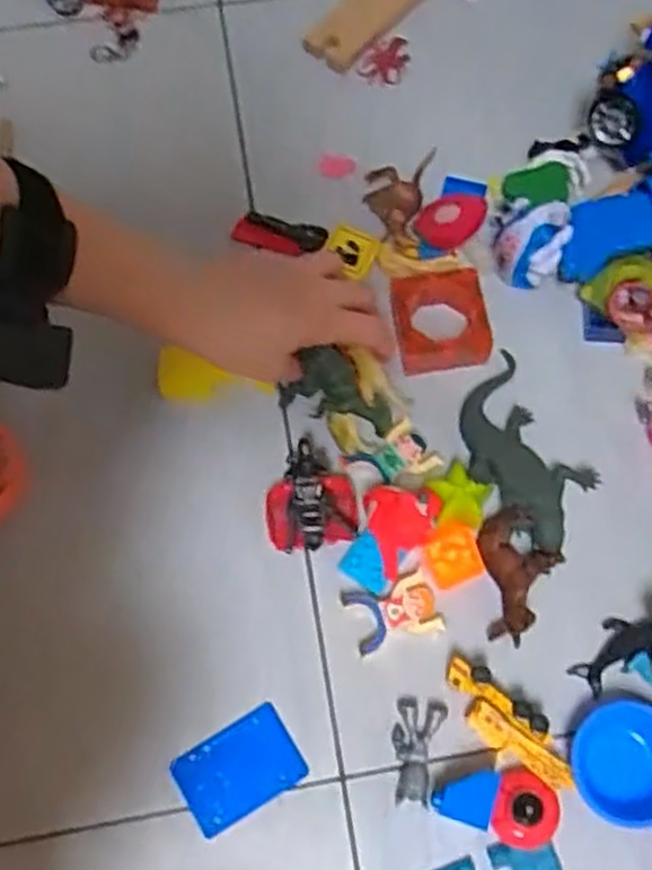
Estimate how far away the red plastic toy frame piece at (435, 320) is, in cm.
57.6
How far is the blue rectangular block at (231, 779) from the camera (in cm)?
50.3
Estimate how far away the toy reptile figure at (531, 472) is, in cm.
54.6
